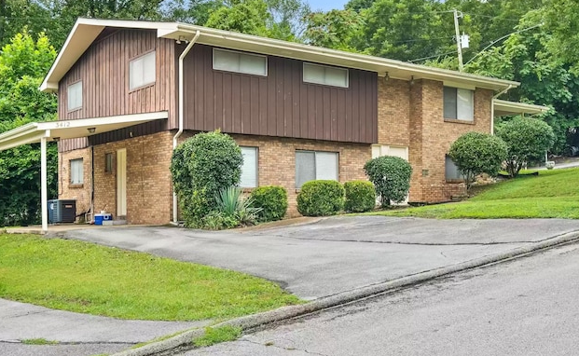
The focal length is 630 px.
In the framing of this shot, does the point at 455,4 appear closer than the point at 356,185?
No

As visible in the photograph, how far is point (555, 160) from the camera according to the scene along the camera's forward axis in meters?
39.2

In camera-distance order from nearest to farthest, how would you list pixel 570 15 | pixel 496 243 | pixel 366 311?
pixel 366 311 → pixel 496 243 → pixel 570 15

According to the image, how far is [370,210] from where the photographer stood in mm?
18738

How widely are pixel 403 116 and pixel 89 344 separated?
17.5 metres

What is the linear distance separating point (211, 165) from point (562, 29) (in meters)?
13.3

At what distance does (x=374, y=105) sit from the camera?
69.7ft

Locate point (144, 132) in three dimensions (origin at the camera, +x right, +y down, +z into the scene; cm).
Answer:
(-417, -130, 1823)

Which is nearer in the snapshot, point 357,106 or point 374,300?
point 374,300

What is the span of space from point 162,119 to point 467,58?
118ft

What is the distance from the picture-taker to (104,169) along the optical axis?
67.5ft

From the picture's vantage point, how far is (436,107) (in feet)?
73.6

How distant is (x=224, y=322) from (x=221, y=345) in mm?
496

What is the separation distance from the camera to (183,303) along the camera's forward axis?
7675 millimetres

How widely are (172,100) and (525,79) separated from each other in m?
27.4

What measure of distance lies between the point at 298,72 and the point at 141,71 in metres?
4.70

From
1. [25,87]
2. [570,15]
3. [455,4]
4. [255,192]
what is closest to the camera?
[255,192]

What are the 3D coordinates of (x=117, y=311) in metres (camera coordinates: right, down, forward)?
(-2.08, 1.62, 7.66)

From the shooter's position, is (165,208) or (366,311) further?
(165,208)

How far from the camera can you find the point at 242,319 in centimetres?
666

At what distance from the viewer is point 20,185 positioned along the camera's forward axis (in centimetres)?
2535

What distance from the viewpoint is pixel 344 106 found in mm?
20398

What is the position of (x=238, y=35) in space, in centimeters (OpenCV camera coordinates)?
(-137, -381, 1696)
